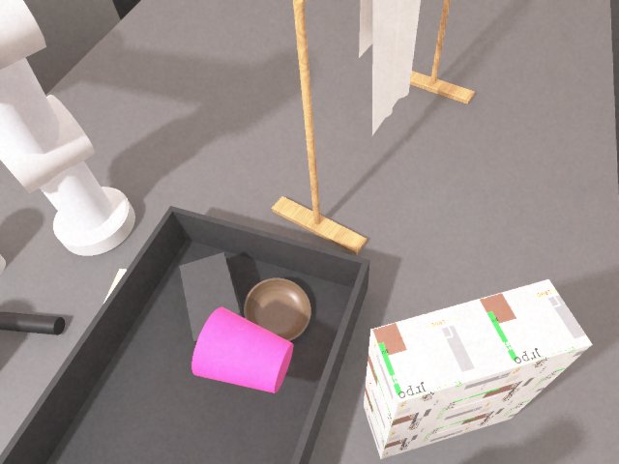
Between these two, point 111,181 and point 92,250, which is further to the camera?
point 111,181

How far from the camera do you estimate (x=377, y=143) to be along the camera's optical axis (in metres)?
0.834

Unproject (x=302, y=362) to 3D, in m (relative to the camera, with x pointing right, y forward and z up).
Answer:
(-0.009, 0.603, -0.168)

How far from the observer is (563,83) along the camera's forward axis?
896mm

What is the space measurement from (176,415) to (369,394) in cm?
24.8

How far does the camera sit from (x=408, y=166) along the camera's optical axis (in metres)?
0.797

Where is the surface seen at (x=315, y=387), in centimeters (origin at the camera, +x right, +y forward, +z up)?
(0.8, 58.3, -19.4)

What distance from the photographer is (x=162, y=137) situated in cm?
88.1

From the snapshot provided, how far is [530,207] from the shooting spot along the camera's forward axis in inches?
28.72

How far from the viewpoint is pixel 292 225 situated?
739 millimetres

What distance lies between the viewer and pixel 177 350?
623 millimetres

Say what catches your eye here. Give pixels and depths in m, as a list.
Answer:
- box (208, 290): 0.612 m
- bowl (279, 307): 0.640 m
- cup (241, 353): 0.498 m

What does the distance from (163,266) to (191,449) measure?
0.259 meters

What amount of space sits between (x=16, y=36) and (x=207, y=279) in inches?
13.34

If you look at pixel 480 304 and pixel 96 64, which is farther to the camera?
pixel 96 64

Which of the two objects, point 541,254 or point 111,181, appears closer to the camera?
point 541,254

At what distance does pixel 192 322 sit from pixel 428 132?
20.90 inches

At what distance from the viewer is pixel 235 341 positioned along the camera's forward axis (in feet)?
1.646
